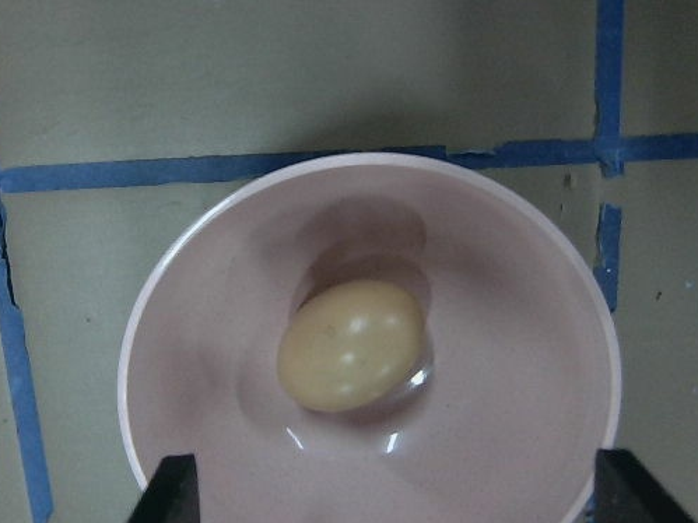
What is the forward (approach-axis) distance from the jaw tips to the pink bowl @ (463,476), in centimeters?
7

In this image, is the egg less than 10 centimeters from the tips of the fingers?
Yes

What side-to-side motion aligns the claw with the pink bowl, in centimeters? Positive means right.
+3

